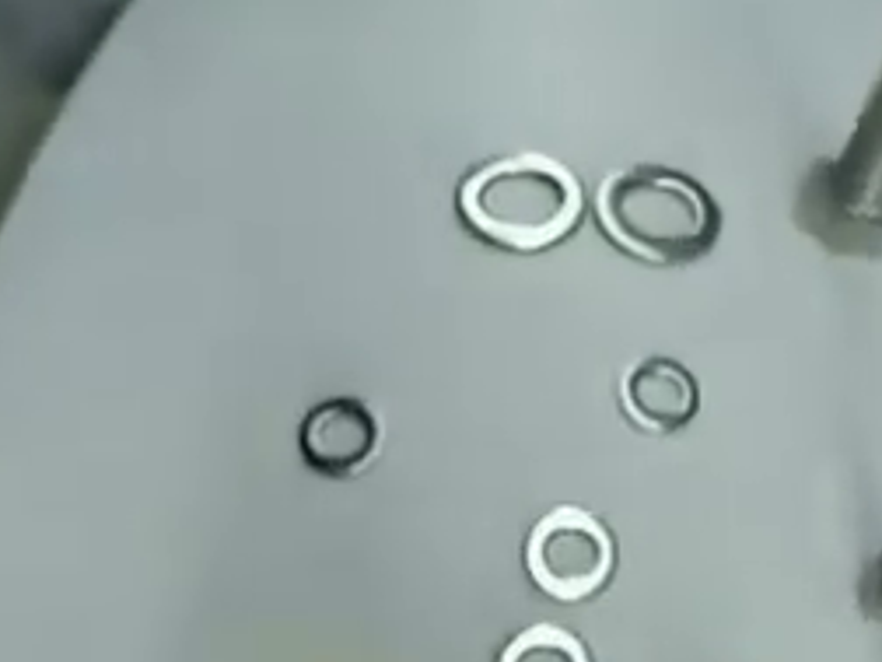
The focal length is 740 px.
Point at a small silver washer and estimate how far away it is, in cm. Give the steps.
Location: (565, 520)
Edges: (538, 522), (602, 587)
Span in the image = sqrt((602 - 538)^2 + (587 - 522)^2) = 91 px
Real span ≈ 1.9 cm
Distance = focal length * real span / span in the image = 740 * 1.9 / 91 = 15.5 cm
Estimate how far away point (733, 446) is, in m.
0.160
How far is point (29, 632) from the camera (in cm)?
13.0
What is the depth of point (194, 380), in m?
0.166
